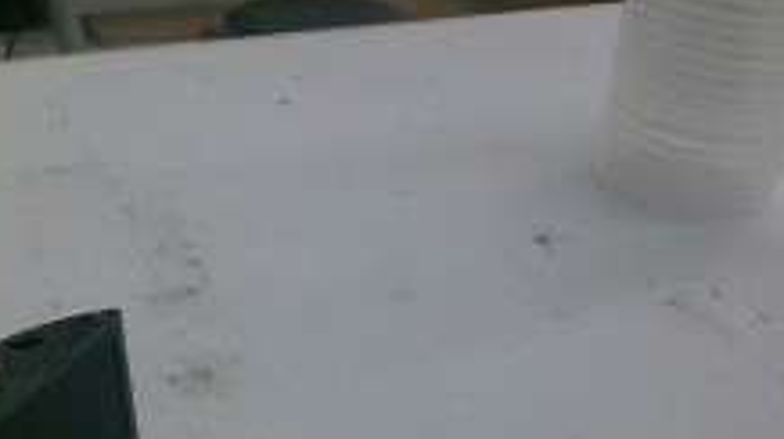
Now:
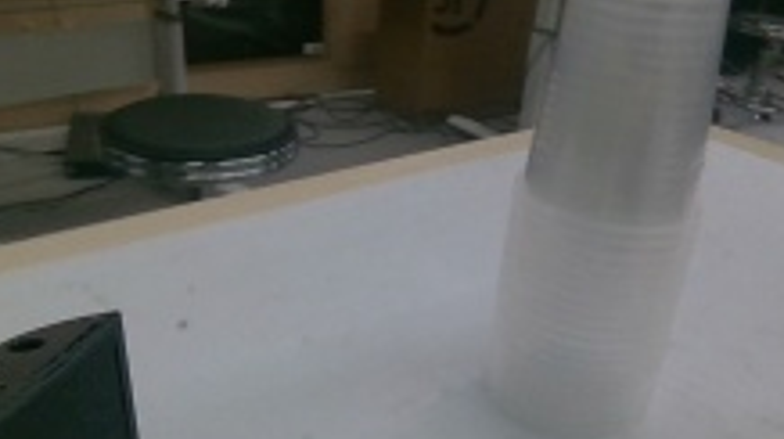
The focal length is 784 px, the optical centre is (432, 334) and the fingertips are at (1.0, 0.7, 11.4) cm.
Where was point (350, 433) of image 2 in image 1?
[444, 191]
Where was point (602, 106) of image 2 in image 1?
out of view
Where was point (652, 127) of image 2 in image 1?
out of view
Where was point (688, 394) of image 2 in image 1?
out of view
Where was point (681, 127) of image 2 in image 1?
out of view
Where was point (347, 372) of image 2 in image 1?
[445, 147]
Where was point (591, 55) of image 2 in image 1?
out of view
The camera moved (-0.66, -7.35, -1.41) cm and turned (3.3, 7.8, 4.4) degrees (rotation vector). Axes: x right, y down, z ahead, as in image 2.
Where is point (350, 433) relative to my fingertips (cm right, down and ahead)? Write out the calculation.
In image 1: (444, 191)
Lens distortion: small
Corrected for the turn = (444, 191) rotated by (-3.3, -7.8, -4.4) degrees = (328, 240)
Parallax in y = 240 - 433 = -193 px
Pixels from centre = 240 - 334 = -94 px
Depth = (focal length * move down - pixels from centre * move ahead) / parallax = (784 * (-7.35) - (-94) * (-1.41)) / (-193) = (-5762.4 - 132.54) / (-193) = -5894.94 / (-193) = 30.5 cm
Right of the camera = (x - centre x) * depth / focal length = (350 - 432) * 30.5 / 784 = -3.2 cm
Down from the camera = (y - centre y) * depth / focal length = (433 - 334) * 30.5 / 784 = 3.9 cm
From the fingertips = (right, down, depth) - fingertips = (-3.2, 3.9, 30.5) - (1.0, 0.7, 11.4) = (-4.2, 3.2, 19.1) cm
Is that point where the fingertips would close? no
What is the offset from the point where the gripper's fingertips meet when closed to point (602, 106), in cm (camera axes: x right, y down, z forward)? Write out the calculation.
In image 1: out of view, so can't triangulate
Depth by eye ~ 25.4 cm
Right of the camera = (x - centre x) * depth / focal length = (602 - 432) * 25.4 / 784 = 5.5 cm
Down from the camera = (y - centre y) * depth / focal length = (106 - 334) * 25.4 / 784 = -7.4 cm
From the fingertips = (right, down, depth) - fingertips = (5.5, -7.4, 25.4) - (1.0, 0.7, 11.4) = (4.5, -8.1, 14.0) cm
Is that point where the fingertips would close? no
